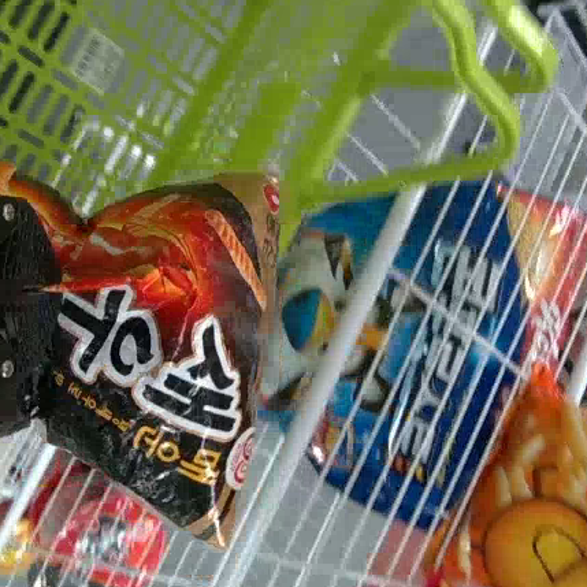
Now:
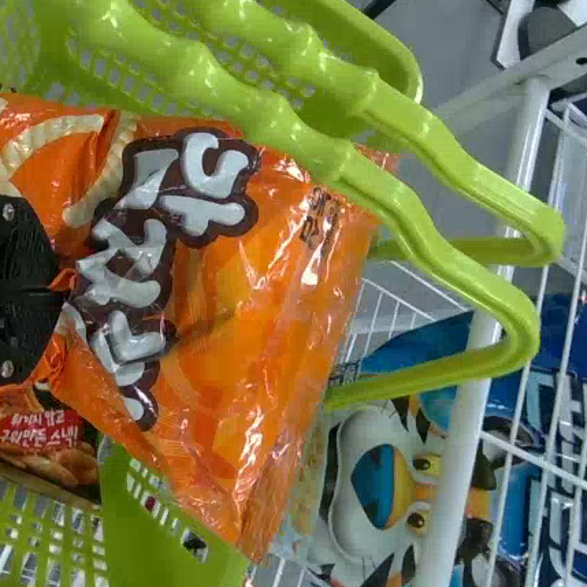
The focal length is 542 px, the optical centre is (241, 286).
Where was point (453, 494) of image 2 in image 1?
[357, 308]
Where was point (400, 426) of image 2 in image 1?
[330, 274]
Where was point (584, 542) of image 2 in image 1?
[447, 372]
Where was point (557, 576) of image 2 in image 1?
[421, 392]
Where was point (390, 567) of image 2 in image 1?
[299, 382]
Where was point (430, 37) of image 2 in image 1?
out of view
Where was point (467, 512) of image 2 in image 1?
[363, 342]
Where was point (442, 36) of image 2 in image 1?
out of view
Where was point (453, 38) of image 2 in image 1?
out of view
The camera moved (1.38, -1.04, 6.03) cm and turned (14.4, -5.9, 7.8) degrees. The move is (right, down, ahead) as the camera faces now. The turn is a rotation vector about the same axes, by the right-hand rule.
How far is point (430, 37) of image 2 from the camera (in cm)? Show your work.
Match in image 1: out of view, so can't triangulate
Depth ≈ 167.8 cm
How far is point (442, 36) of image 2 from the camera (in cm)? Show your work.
Match in image 1: out of view, so can't triangulate
Depth ≈ 170.5 cm
